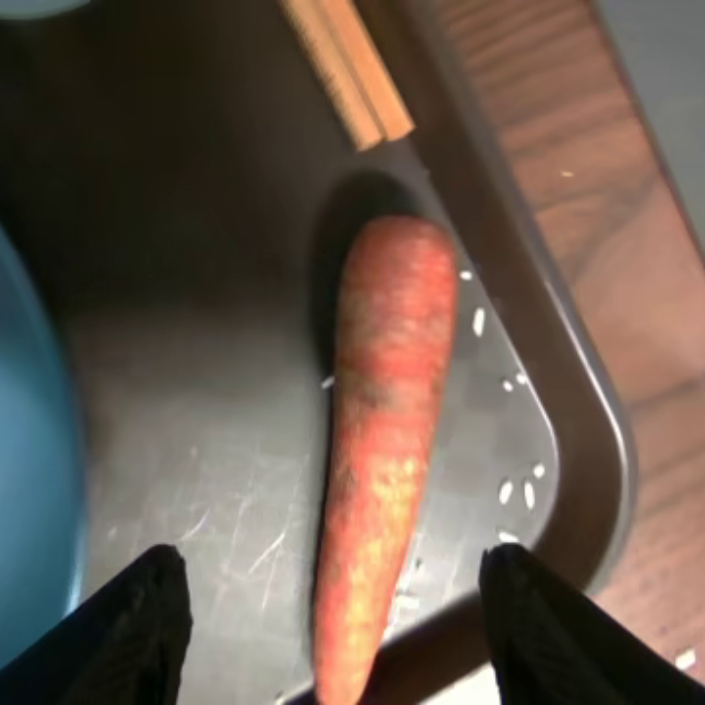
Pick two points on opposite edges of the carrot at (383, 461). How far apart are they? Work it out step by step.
Physical size ≈ 2.3 cm
Edge pixels: (332, 458), (428, 465)
Size in pixels = √((428 − 332)² + (465 − 458)²) = 96 px
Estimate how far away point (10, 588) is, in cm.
15.2
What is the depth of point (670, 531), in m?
0.19
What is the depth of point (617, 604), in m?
0.19
